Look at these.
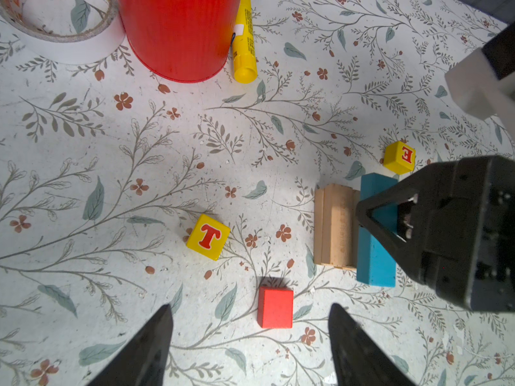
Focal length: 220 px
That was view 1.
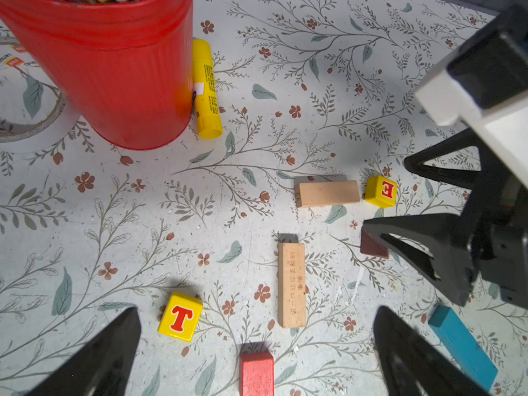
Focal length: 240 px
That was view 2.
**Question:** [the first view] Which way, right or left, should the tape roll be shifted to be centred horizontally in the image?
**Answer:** Right.

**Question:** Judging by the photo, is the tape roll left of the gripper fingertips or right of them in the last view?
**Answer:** Left.

